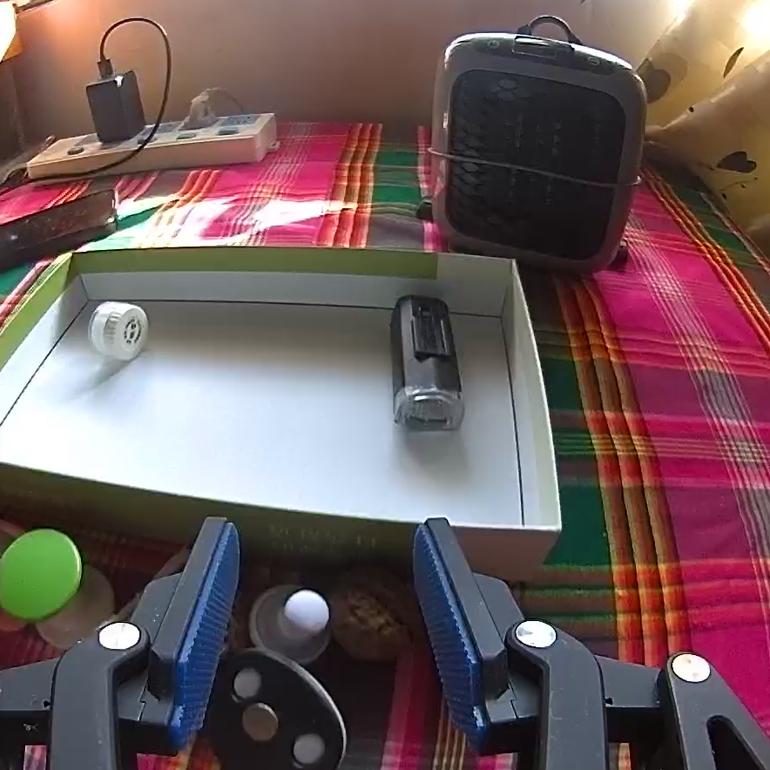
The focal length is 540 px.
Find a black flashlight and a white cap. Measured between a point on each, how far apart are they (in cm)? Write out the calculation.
Black flashlight: pixel (426, 361), depth: about 21.2 cm
White cap: pixel (117, 328), depth: about 23.8 cm
Difference across the image: about 13.9 cm
Depth difference = 23.8 - 21.2 = 2.6 cm
Total distance = sqrt(difference across the image^2 + depth difference^2) = sqrt(13.9^2 + 2.6^2) = 14.1 cm
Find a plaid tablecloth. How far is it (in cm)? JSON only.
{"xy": [716, 475], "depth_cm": 18.6}
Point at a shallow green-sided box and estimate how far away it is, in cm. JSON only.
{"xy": [534, 407], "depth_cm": 18.6}
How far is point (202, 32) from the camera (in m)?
0.488
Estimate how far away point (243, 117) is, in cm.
46.0
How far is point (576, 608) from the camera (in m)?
0.158
